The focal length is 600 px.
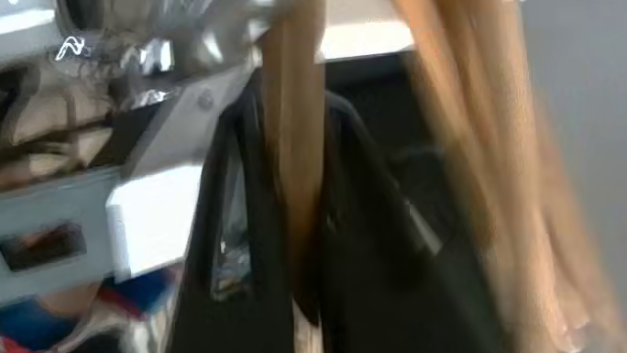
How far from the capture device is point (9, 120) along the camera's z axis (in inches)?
51.75

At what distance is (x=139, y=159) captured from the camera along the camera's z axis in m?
0.346

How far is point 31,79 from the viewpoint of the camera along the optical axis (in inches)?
51.65

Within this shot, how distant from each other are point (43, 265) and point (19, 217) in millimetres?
75

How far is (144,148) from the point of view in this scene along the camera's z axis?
0.351 metres

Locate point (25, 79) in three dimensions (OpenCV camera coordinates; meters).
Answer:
(-0.669, -0.223, 1.293)

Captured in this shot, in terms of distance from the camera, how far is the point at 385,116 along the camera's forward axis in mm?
404

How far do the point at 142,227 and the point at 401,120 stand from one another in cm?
18.7

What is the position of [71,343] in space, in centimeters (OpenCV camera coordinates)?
(-57.3, 39.2, 136.7)

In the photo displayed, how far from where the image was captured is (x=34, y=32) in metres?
0.679

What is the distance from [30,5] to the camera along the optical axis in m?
0.628

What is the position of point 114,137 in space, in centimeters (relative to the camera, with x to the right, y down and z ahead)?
(-12.3, -2.4, 35.1)

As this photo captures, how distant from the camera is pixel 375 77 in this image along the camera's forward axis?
0.418 meters

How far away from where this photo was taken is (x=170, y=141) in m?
0.357
